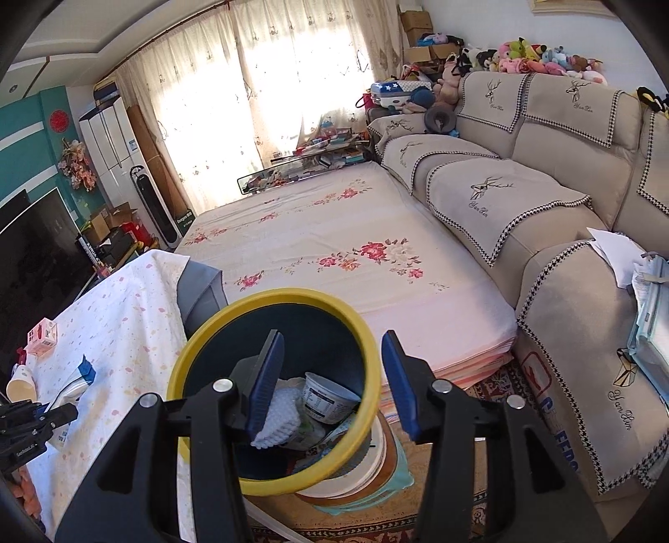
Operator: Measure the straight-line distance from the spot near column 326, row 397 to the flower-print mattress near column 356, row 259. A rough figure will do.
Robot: Approximately 85 centimetres.
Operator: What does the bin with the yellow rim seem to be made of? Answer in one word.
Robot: Plastic
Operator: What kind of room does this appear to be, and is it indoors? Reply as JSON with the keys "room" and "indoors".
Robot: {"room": "living room", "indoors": true}
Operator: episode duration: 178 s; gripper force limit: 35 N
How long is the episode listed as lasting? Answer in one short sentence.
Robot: The episode is listed as lasting 178 s.
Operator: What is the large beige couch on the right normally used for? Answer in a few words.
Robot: Sitting and relaxing
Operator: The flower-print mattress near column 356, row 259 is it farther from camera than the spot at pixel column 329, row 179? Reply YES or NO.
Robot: NO.
